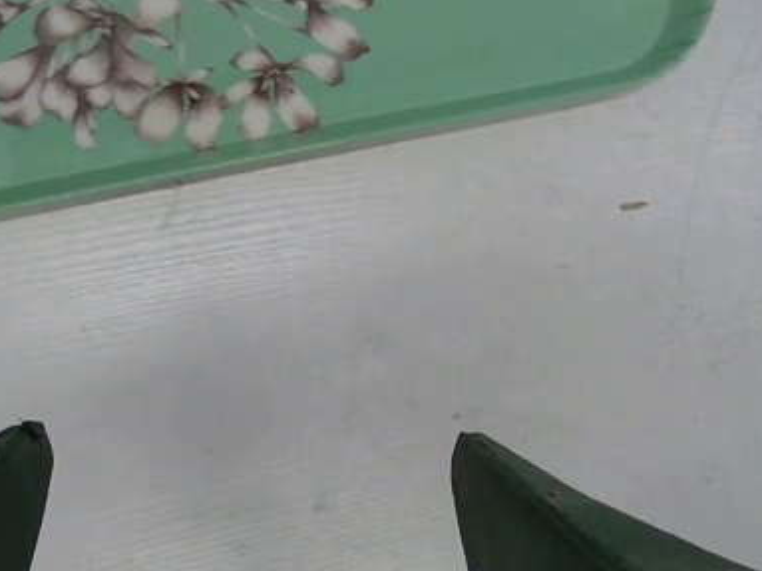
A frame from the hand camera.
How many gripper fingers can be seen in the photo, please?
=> Two
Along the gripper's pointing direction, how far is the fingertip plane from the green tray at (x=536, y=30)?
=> 242 mm
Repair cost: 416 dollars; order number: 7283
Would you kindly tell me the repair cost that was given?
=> The repair cost is 416 dollars.
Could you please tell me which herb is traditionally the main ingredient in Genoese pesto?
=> Basil
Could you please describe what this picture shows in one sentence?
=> A green tray with a pale flower pattern sits on a worn white surface, with two dark gripper fingers at the bottom of the view.
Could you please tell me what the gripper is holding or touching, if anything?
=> Nothing
